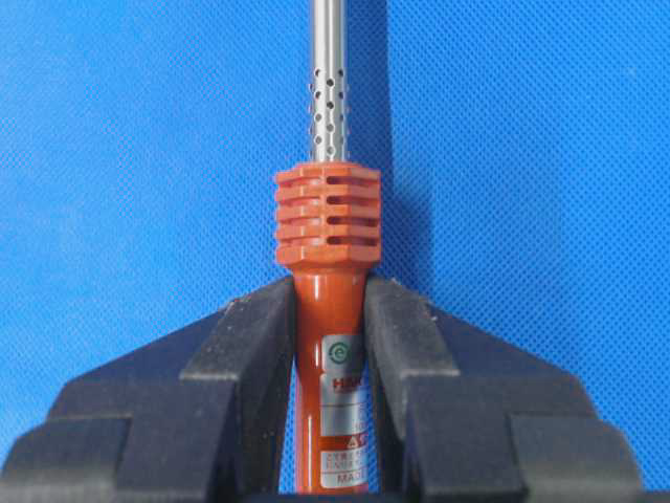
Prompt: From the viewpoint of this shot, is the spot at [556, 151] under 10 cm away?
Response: no

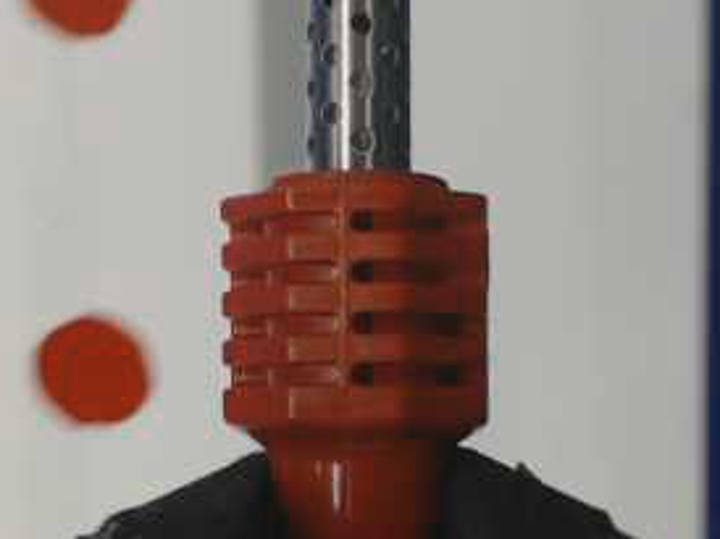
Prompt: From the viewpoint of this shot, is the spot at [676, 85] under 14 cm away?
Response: no

